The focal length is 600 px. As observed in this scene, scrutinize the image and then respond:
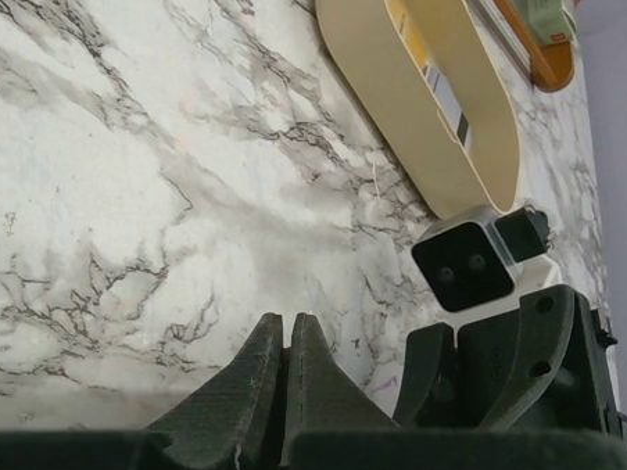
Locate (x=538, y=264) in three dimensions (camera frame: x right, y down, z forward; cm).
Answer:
(10.7, 1.4, 28.5)

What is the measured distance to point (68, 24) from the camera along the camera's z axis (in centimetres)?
19.7

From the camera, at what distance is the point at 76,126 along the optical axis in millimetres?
193

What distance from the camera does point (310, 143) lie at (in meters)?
0.294

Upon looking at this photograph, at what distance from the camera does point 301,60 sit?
299mm

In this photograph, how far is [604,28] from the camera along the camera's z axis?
2.935 ft

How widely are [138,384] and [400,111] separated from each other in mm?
203

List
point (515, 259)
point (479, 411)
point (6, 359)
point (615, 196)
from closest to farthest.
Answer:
point (6, 359) < point (479, 411) < point (515, 259) < point (615, 196)

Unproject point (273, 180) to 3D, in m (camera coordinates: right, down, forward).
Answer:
(-0.017, -0.024, 0.267)

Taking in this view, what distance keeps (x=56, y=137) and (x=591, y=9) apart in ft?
2.872

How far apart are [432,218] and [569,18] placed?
1.093 feet

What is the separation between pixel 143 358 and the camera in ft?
0.649

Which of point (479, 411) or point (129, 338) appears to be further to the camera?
point (479, 411)

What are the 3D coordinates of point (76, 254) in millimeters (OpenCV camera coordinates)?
(-73, 6, 185)

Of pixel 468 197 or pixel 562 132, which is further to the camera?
pixel 562 132

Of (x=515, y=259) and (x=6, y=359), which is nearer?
(x=6, y=359)

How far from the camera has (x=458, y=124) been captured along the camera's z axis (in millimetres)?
416

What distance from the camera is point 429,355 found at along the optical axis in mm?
255

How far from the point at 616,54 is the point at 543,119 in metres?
0.331

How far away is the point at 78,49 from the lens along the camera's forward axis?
0.651ft

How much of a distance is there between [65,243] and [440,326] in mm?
161

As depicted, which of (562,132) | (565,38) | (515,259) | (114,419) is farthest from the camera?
(562,132)

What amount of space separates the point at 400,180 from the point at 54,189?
222 millimetres
